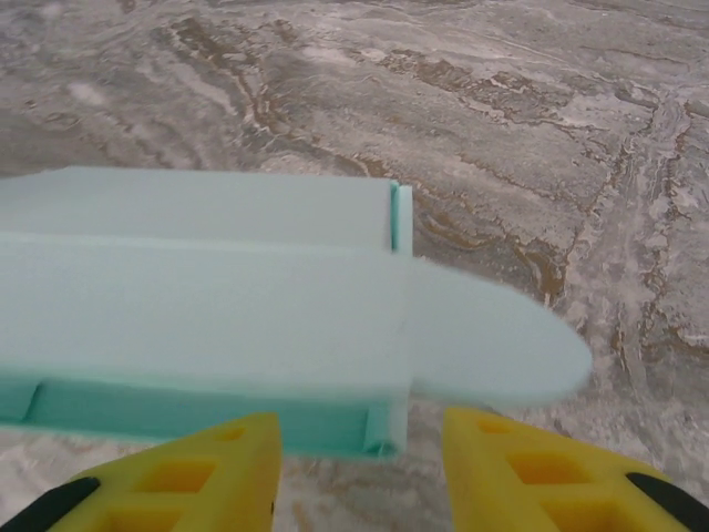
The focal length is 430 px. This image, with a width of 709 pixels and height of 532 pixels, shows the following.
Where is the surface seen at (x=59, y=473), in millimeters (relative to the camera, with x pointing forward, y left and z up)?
(163, 113, -79)

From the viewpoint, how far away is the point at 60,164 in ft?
0.80

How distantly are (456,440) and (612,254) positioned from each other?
0.17 m

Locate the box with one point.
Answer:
[199,299]

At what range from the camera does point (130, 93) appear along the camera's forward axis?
0.27 meters

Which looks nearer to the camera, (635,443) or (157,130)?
(635,443)

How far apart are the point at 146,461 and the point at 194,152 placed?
21.0 cm

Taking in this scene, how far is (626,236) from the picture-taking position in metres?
0.21

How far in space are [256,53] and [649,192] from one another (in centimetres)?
25.5

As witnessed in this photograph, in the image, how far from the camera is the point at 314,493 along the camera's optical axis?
0.518 feet

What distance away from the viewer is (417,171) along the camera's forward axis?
0.24m

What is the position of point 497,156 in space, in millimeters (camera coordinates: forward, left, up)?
(241, -79, 61)

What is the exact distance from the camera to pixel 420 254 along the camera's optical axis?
210 mm

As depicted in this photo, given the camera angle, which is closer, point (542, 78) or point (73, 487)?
point (73, 487)

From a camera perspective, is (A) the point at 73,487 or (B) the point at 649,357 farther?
(B) the point at 649,357

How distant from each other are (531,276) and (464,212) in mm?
46

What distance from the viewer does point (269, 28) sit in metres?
0.31

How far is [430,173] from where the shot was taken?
23.6cm
